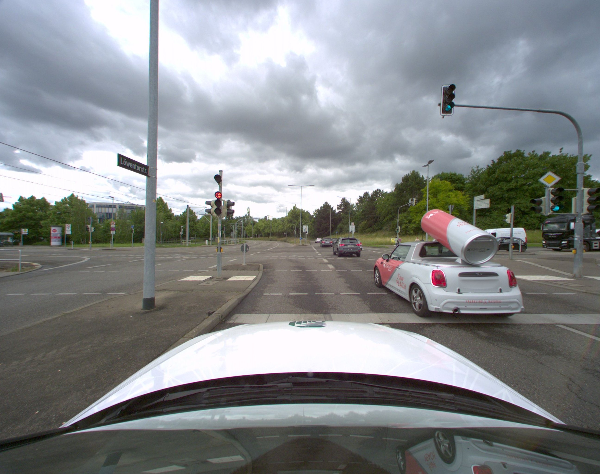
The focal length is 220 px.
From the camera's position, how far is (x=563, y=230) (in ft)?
70.8

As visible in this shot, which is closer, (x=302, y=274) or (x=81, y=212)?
(x=302, y=274)

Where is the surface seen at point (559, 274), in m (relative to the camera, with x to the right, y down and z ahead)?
(9.48, 1.44, 8.34)

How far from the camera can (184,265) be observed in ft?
40.9

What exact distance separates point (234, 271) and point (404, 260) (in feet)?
23.3

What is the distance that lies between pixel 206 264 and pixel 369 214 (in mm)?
64283

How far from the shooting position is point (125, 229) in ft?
149

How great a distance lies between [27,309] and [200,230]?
72.0 m

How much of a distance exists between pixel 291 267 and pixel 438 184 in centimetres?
4691

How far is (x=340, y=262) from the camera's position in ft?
43.0

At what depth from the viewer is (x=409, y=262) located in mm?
4854

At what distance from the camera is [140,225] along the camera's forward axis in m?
57.4

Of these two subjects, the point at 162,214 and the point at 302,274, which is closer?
the point at 302,274

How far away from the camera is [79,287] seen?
704cm

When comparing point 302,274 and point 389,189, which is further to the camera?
point 389,189

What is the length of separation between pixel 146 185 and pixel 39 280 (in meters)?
8.30

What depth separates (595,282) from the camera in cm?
700

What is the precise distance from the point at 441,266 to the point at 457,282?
351 mm

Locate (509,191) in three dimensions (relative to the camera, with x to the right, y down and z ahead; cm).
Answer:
(4196, -899, 4584)

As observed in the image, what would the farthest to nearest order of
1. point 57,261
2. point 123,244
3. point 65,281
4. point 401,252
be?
point 123,244, point 57,261, point 65,281, point 401,252

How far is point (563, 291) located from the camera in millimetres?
6116

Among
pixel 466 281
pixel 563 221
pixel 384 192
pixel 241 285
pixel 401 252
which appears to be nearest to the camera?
pixel 466 281

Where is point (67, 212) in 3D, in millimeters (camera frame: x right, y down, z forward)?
(-46729, -4499, 44301)
